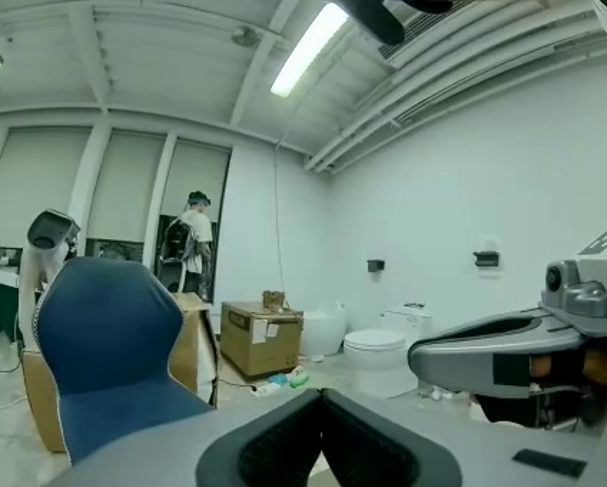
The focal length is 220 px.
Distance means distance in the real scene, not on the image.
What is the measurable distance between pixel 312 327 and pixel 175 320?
1743mm

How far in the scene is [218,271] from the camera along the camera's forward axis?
2.63 m

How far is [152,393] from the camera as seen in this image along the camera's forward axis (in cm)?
48.7

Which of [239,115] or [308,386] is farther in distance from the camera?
[239,115]

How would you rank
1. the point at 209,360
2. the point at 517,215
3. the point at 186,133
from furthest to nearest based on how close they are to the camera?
the point at 186,133 > the point at 517,215 > the point at 209,360

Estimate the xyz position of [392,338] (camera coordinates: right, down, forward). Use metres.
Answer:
(0.641, 0.669, 1.368)

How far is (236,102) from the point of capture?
7.648 feet

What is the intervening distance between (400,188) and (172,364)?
2437 mm

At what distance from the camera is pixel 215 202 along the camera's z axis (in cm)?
281.2

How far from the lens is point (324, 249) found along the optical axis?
3.30 metres

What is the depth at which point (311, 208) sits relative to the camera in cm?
333.0

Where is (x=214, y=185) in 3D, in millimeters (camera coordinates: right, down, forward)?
(-1188, -795, 2841)

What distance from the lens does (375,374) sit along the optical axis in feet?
4.20

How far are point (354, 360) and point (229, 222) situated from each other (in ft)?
7.35

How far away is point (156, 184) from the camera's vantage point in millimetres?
2464

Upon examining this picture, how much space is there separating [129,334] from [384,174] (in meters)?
2.69

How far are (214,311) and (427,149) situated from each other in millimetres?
3024

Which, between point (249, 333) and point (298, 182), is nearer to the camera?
point (249, 333)

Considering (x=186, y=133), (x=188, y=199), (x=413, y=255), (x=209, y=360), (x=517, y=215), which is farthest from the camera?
(x=186, y=133)

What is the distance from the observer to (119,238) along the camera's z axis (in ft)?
7.41

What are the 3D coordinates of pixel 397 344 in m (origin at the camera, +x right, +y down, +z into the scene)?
(0.649, 0.684, 1.303)

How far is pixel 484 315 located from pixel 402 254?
3.209 ft

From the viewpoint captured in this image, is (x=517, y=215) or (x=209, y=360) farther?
(x=517, y=215)
